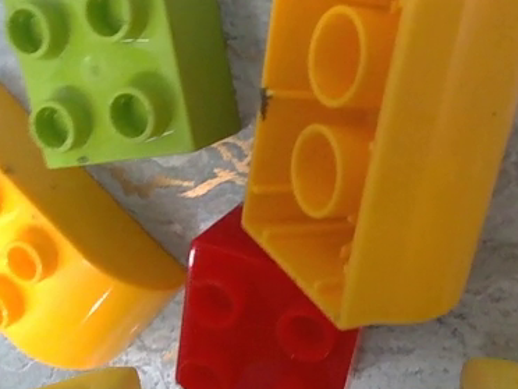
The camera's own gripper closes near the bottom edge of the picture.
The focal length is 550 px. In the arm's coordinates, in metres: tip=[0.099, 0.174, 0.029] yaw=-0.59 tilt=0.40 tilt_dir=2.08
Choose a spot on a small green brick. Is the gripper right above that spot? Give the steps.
Small green brick: at (126, 56)
Going straight down, the gripper lands at: (300, 387)
Gap right in the image ≈ -0.029 m
Gap up in the image ≈ 0.055 m
Image right, in the arm's axes = (cos(yaw), sin(yaw)) = (cos(-0.59), sin(-0.59)) = (0.831, -0.556)
Image up, in the arm's axes = (-sin(yaw), cos(yaw)) = (0.556, 0.831)
Move = gap right × image right + gap up × image up = -0.029 × (0.831, -0.556) + 0.055 × (0.556, 0.831) = (0.006, 0.062) m
New position = tip + move = (0.099, 0.174) + (0.006, 0.062) = (0.105, 0.236) m
Distance to move = √(0.006² + 0.062²) = 0.062 m
Lined up (within 0.02 m)? 0.062 ≥ 0.02, so no
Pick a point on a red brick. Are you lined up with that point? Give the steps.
Red brick: at (265, 342)
Going straight down, the gripper lands at: (300, 387)
Gap right in the image ≈ -0.006 m
Gap up in the image ≈ 0.008 m
Image right, in the arm's axes = (cos(yaw), sin(yaw)) = (cos(-0.59), sin(-0.59)) = (0.831, -0.556)
Image up, in the arm's axes = (-sin(yaw), cos(yaw)) = (0.556, 0.831)
Move = gap right × image right + gap up × image up = -0.006 × (0.831, -0.556) + 0.008 × (0.556, 0.831) = (-0.001, 0.010) m
New position = tip + move = (0.099, 0.174) + (-0.001, 0.010) = (0.098, 0.184) m
Distance to move = √((-0.001)² + 0.010²) = 0.010 m
Lined up (within 0.02 m)? 0.010 < 0.02, so yes
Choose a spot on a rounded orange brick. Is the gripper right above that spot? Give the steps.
Rounded orange brick: at (28, 251)
Going straight down, the gripper lands at: (300, 387)
Gap right in the image ≈ -0.051 m
Gap up in the image ≈ 0.021 m
Image right, in the arm's axes = (cos(yaw), sin(yaw)) = (cos(-0.59), sin(-0.59)) = (0.831, -0.556)
Image up, in the arm's axes = (-sin(yaw), cos(yaw)) = (0.556, 0.831)
Move = gap right × image right + gap up × image up = -0.051 × (0.831, -0.556) + 0.021 × (0.556, 0.831) = (-0.031, 0.046) m
New position = tip + move = (0.099, 0.174) + (-0.031, 0.046) = (0.068, 0.220) m
Distance to move = √((-0.031)² + 0.046²) = 0.055 m
Lined up (within 0.02 m)? 0.055 ≥ 0.02, so no
